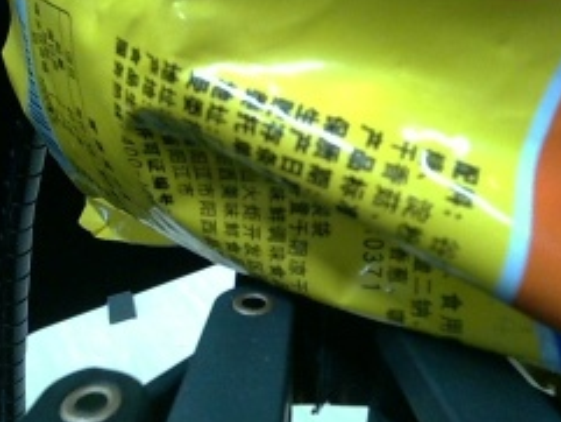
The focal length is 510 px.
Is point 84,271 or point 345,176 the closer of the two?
point 345,176

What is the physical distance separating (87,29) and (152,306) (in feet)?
1.23

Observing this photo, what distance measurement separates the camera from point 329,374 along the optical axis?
0.08 metres

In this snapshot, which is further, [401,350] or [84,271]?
[84,271]

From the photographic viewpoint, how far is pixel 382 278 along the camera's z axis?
0.210 ft

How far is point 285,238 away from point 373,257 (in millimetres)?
11

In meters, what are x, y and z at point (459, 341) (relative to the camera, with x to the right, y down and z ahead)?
(0.022, 0.016, 0.065)

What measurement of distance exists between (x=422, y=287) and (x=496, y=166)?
1.8cm

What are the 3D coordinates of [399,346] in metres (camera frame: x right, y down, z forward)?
(0.015, 0.017, 0.067)

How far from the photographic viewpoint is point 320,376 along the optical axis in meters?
0.08

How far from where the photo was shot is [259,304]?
7.5cm

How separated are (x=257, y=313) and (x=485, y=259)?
0.105 feet

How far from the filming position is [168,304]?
419 mm

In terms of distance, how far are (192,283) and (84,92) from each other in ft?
1.28

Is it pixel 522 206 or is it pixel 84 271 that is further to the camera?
pixel 84 271

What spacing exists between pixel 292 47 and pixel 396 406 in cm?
5.1

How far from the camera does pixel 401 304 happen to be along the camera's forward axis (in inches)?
2.55

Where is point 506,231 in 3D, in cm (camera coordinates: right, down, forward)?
(2.2, 0.2, 5.1)

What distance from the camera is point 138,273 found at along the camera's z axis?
889mm

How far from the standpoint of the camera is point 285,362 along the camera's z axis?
62mm

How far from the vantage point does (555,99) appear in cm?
5.1
